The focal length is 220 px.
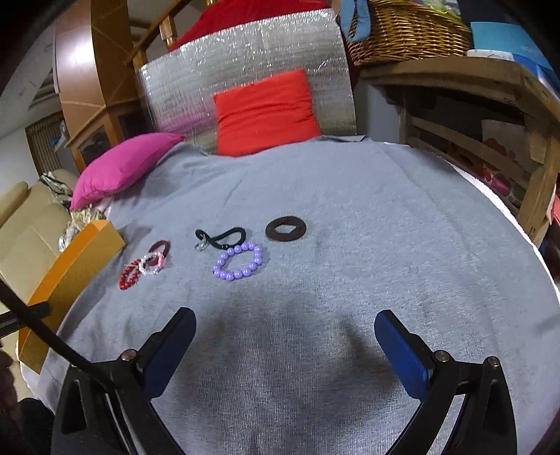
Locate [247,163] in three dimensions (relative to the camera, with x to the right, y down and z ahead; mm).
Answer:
(-94, -220, 540)

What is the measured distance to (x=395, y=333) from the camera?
8.4 centimetres

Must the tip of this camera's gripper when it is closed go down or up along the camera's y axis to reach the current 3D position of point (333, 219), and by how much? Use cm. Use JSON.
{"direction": "up", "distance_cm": 7.1}

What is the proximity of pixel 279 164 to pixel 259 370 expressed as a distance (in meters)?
0.437

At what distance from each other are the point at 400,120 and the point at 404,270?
97.9 cm

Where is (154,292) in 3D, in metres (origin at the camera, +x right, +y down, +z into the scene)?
(-0.163, 0.058, 0.235)

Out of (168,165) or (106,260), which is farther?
(168,165)

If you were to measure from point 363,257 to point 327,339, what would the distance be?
0.322 feet

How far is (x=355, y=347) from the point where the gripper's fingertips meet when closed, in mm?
69

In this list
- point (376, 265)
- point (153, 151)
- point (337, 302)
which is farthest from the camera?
point (153, 151)

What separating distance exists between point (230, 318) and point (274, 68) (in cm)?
97.5

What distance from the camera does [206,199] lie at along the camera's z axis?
0.412 meters

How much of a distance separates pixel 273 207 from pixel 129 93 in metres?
1.103

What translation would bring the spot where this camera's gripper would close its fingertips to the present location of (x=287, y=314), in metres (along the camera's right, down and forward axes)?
(0.002, 0.023, 0.052)

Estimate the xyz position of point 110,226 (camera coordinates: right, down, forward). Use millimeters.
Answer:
(-336, -39, 320)

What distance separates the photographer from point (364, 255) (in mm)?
216

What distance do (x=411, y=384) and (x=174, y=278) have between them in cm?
26.3

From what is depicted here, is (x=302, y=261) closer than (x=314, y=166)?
Yes

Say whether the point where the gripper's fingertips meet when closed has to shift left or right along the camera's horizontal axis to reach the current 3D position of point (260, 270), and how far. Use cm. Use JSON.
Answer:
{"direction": "left", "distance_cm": 2.5}

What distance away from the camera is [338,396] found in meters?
0.118

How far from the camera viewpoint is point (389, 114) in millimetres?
794

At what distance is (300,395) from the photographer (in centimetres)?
12.5

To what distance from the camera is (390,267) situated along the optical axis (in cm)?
19.6

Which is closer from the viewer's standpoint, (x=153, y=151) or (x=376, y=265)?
(x=376, y=265)

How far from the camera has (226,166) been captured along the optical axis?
0.560 metres

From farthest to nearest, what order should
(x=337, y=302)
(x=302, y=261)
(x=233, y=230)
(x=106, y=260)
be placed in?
(x=106, y=260) → (x=233, y=230) → (x=302, y=261) → (x=337, y=302)

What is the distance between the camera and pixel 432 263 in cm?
18.5
